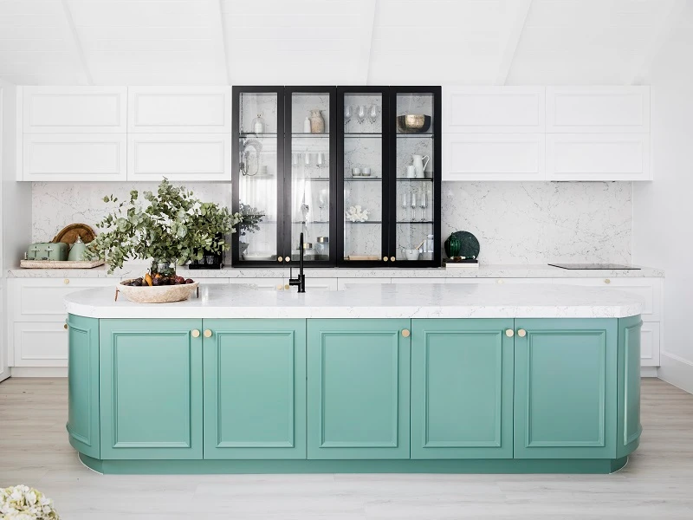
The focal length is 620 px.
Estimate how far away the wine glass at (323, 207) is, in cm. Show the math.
Opposite edges: (324, 188), (323, 222)
Actual span ~ 26.4 cm
Span in the image = sqrt((324 - 323)**2 + (222 - 188)**2) = 34 px
Distance = focal length * actual span / span in the image = 620 * 26.4 / 34 = 481.4 cm
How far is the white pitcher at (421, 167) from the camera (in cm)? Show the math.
Opposite edges: (421, 154), (421, 178)
Actual span ~ 18.7 cm
Span in the image = 178 - 154 = 24 px
Distance = focal length * actual span / span in the image = 620 * 18.7 / 24 = 483.1 cm
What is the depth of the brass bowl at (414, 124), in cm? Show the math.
Opposite edges: (397, 123), (431, 123)
Actual span ~ 26.9 cm
Span in the image = 431 - 397 = 34 px
Distance = focal length * actual span / span in the image = 620 * 26.9 / 34 = 490.5 cm
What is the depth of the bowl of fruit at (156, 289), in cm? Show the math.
Opposite edges: (115, 288), (198, 288)
Actual span ~ 39.0 cm
Span in the image = 198 - 115 = 83 px
Distance = focal length * actual span / span in the image = 620 * 39.0 / 83 = 291.3 cm
